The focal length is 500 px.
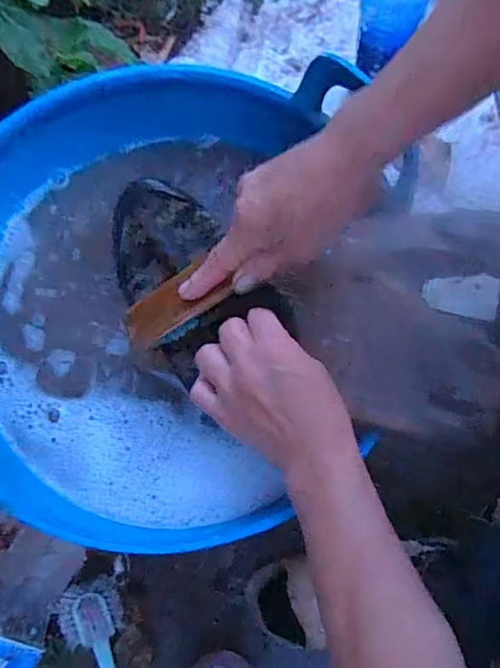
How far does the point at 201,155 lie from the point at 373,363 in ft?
0.930

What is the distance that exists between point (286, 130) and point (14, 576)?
483 mm

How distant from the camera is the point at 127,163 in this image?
1.703 ft

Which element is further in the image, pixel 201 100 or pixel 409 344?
pixel 201 100

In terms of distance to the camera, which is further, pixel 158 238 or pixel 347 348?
pixel 158 238

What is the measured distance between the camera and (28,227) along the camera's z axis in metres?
0.497

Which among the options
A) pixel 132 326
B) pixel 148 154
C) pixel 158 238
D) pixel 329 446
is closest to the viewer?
pixel 329 446

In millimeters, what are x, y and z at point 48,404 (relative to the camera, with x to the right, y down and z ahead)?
(-173, 64, 433)

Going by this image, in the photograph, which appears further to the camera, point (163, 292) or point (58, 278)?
point (58, 278)

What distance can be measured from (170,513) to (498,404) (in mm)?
257

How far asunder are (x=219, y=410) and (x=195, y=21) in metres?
0.656

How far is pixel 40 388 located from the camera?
0.439 metres

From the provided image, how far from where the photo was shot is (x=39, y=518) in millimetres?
345

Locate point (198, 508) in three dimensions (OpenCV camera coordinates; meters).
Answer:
(-0.041, 0.143, 0.386)

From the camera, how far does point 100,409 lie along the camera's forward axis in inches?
16.88

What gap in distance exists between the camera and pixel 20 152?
49.3 centimetres

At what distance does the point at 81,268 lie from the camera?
1.575 feet

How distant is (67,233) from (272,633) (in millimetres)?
431

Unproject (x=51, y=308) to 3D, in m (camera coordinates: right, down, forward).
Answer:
(-0.177, -0.018, 0.466)

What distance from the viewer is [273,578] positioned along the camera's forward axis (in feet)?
1.552

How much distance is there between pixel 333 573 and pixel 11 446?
30.3cm

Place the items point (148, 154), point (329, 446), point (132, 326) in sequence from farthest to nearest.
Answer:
point (148, 154) → point (132, 326) → point (329, 446)

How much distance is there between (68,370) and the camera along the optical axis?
1.452 feet
